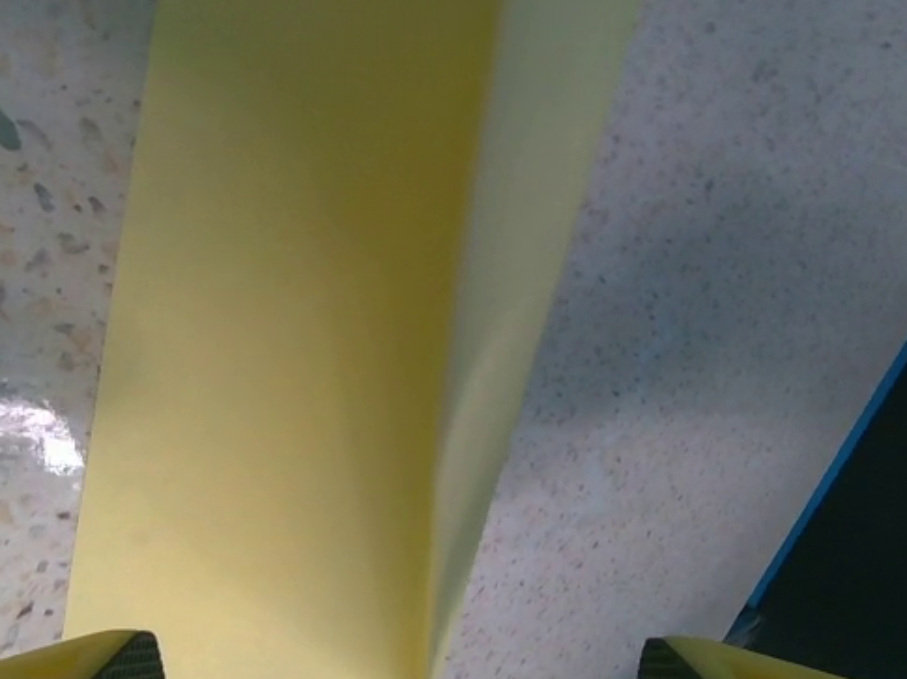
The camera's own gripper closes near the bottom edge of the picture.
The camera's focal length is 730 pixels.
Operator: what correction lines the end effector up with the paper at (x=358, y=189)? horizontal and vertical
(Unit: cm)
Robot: left by 0.8, then up by 4.7
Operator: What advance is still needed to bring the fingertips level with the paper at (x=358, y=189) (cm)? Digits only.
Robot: 6.5
